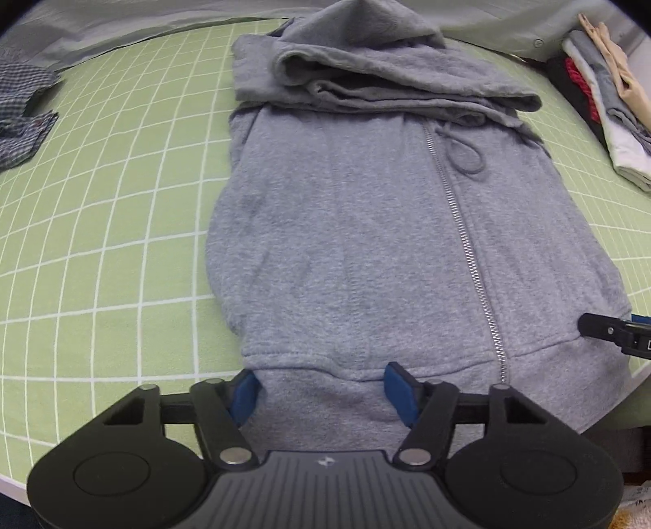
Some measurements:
the green grid mat at (101,204)/the spot at (195,125) farther from lens: the spot at (195,125)
viewer distance to the grey zip-up hoodie at (366,227): 19.1 cm
depth order the spot at (502,298) vs the spot at (547,166) - farther: the spot at (547,166)
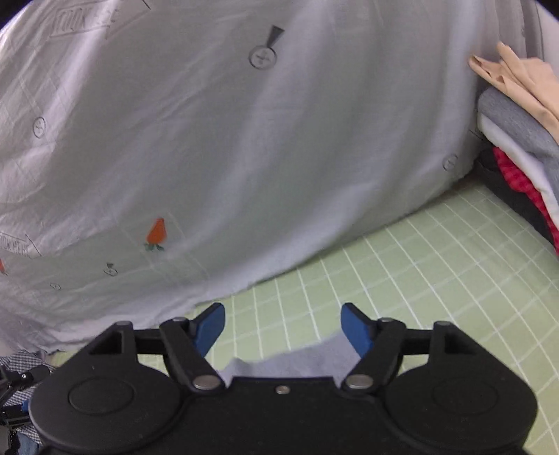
the spot at (474,313)/the mat at (419,273) farther from lens: the mat at (419,273)
viewer distance to the spot at (158,320): 43.7 cm
depth order the spot at (199,142) vs the spot at (379,368) - farther: the spot at (199,142)
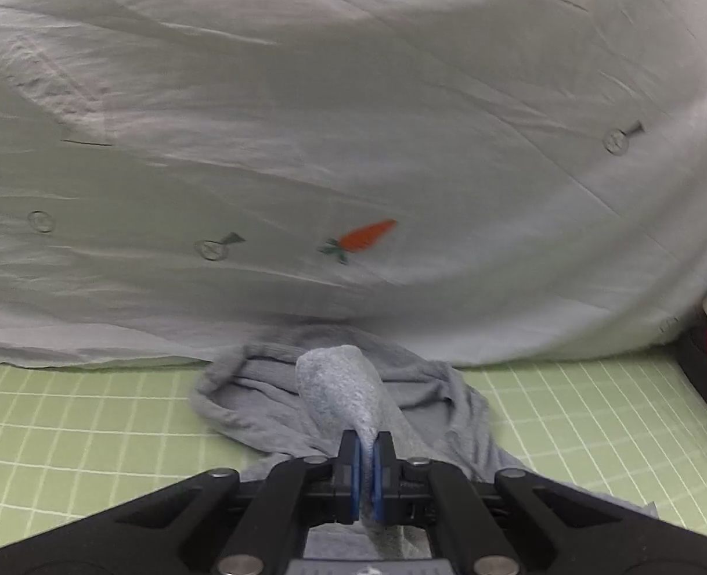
the carrot-print cloth at (369,148)/the spot at (247,347) farther from lens: the spot at (247,347)
viewer distance to the green checked sheet at (50,439): 32.6 cm
depth order the spot at (381,572) vs the spot at (223,396) - farther: the spot at (223,396)
